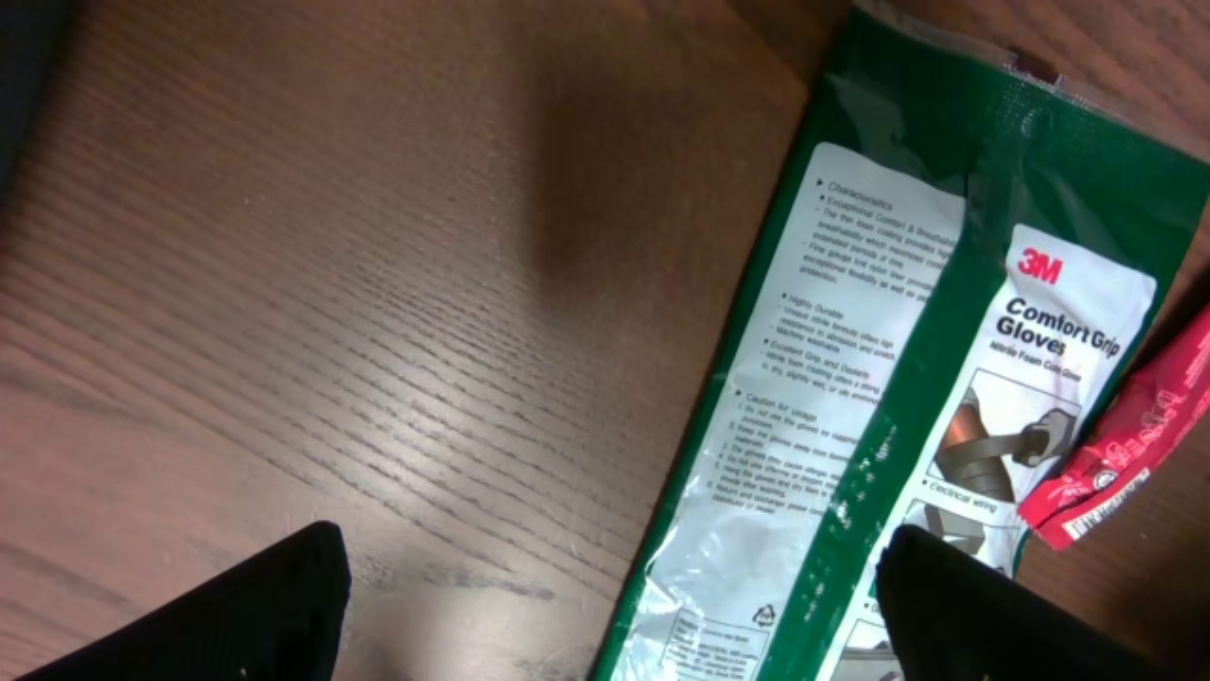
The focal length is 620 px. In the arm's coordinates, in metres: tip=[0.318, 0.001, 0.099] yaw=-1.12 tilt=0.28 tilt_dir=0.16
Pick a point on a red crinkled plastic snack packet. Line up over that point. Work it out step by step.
Red crinkled plastic snack packet: pixel (1158, 409)
Spot straight below the gripper: (580, 381)
Offset right in the image: about 0.190 m
Offset up in the image: about -0.007 m
Image right, in the arm's axes = (cos(yaw), sin(yaw)) = (cos(-1.12), sin(-1.12)) = (0.436, -0.900)
Image up, in the arm's axes = (-sin(yaw), cos(yaw)) = (0.900, 0.436)
Move = offset right * image right + offset up * image up = 0.190 * (0.436, -0.900) + (-0.007) * (0.900, 0.436) = (0.077, -0.174) m
New position = tip + move = (0.318, 0.001) + (0.077, -0.174) = (0.395, -0.173) m
Length of the move = sqrt(0.077^2 + (-0.174)^2) = 0.190 m
Lined up before moving (within 0.02 m)? 0.190 >= 0.02, so no
